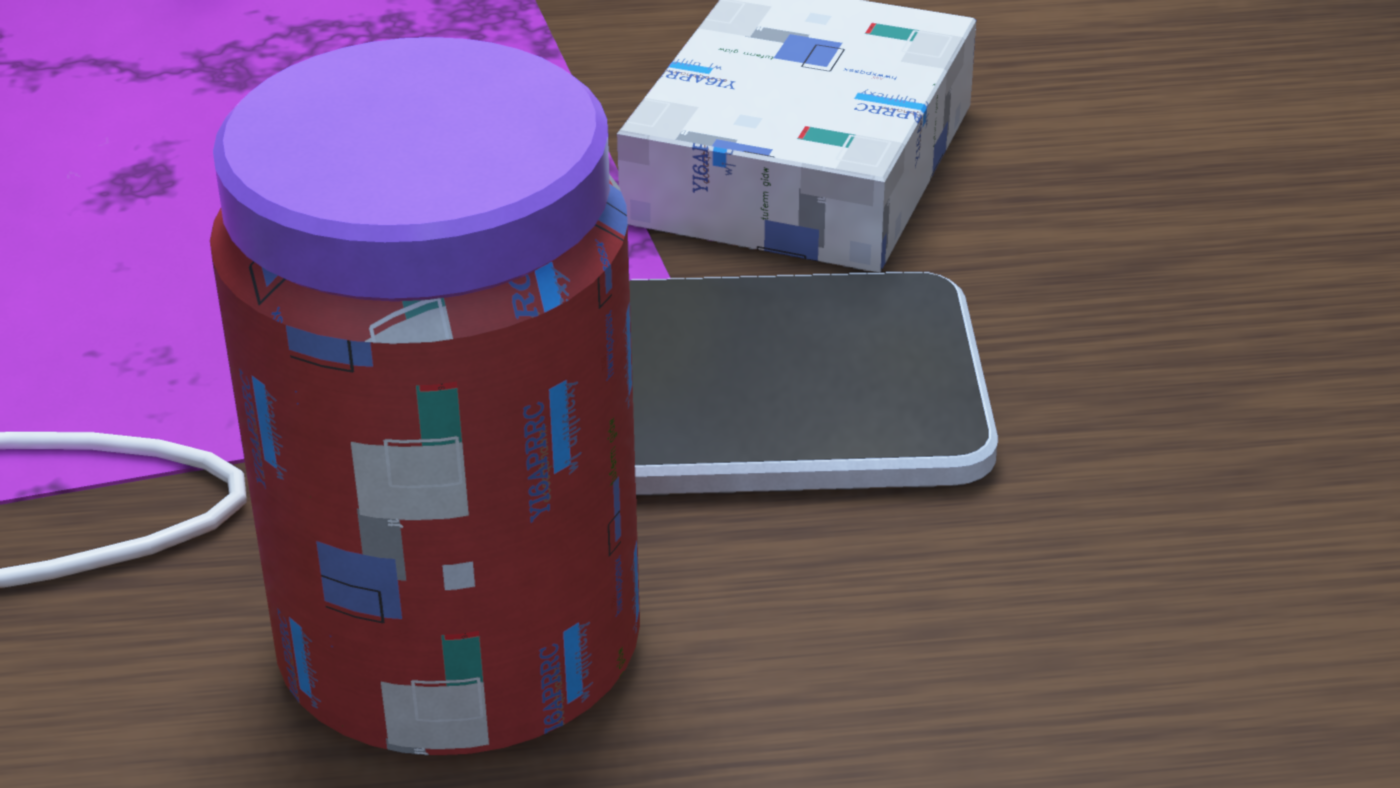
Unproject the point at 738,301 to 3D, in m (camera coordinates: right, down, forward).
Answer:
(0.009, -0.022, 0.552)

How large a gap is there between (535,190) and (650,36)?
1.020ft

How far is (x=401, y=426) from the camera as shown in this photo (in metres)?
0.389

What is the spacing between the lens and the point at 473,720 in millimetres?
432

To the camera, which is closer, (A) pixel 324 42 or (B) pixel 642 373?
(B) pixel 642 373

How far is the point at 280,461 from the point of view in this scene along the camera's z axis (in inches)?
15.96

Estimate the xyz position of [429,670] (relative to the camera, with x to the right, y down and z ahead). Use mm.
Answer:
(-50, 51, 423)

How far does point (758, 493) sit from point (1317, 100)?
0.238 metres

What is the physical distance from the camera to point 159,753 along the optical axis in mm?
445

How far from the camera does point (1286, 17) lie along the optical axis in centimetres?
68.7

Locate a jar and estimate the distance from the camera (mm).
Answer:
[433, 388], 384 mm

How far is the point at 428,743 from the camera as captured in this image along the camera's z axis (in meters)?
0.435

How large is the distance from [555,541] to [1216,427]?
0.603ft

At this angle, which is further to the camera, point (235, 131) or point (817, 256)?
point (817, 256)

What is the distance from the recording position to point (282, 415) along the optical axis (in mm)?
397

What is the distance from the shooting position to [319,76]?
16.15 inches

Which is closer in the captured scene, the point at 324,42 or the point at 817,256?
the point at 817,256

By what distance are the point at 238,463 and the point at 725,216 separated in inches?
5.58
